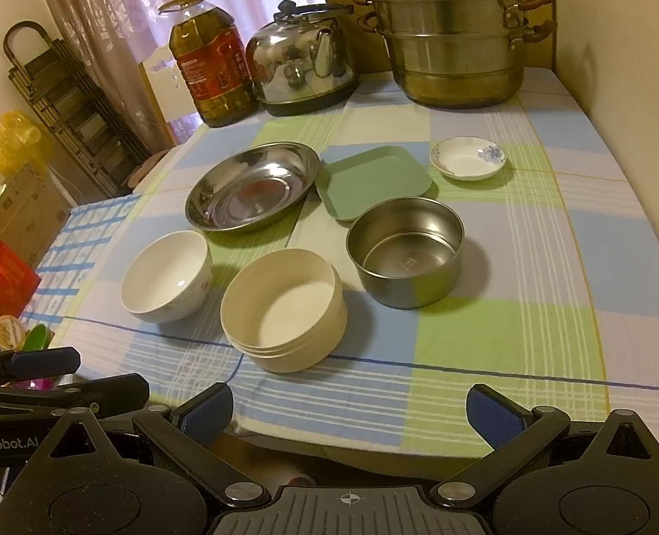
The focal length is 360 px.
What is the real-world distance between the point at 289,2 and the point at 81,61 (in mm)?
2123

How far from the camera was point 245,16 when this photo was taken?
1.44m

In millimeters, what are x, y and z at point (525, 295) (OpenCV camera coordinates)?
(187, 24, 309)

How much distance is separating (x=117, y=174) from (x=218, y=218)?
2142 mm

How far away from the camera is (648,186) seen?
324mm

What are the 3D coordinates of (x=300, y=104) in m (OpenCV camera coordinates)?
(-0.064, -0.341, 0.698)

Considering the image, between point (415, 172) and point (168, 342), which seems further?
point (415, 172)

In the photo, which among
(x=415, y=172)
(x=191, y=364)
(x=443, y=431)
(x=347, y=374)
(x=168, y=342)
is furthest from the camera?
(x=415, y=172)

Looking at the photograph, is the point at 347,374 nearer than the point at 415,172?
Yes

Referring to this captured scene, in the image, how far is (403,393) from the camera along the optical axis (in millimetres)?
283

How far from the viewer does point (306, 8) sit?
0.64 meters

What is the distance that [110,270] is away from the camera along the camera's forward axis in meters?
0.53

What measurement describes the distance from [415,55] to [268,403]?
0.57 metres

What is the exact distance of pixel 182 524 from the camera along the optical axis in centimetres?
4.3

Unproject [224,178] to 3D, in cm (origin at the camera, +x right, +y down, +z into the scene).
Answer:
(-17.5, -14.9, 57.0)

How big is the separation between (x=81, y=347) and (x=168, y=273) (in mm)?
193

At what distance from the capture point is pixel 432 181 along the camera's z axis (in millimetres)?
457

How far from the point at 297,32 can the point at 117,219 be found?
1057 millimetres

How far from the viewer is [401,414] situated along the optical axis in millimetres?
272

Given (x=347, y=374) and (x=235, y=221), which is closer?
(x=347, y=374)

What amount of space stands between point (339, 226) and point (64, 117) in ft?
7.57

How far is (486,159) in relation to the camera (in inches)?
17.93

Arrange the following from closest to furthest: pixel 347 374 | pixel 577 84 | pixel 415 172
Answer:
pixel 347 374, pixel 415 172, pixel 577 84
